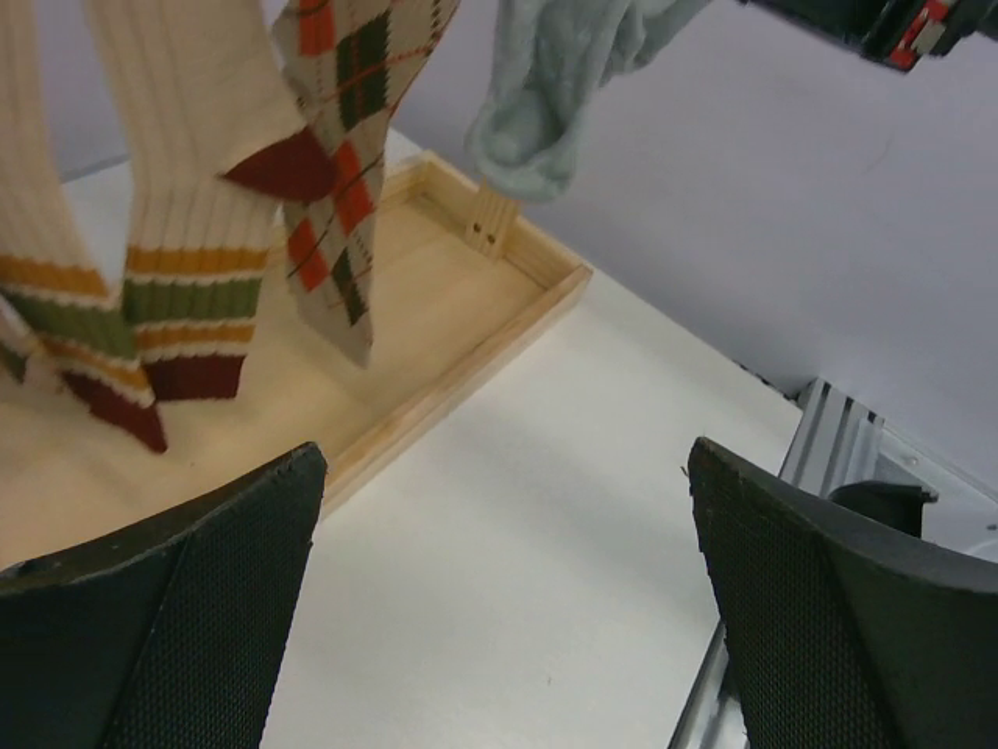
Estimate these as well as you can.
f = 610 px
Input: From the camera's view, can you rule out the grey sock at 554,80 being to the right of the argyle sock at 351,141?
Output: no
Input: In the camera's view, which way would the striped sock at 172,234 need to slide to line up with the grey sock at 554,80: right or left?
Output: right
Input: From the wrist camera's view, if the gripper slides left, is it moving toward or away from the striped sock at 172,234?
Output: toward
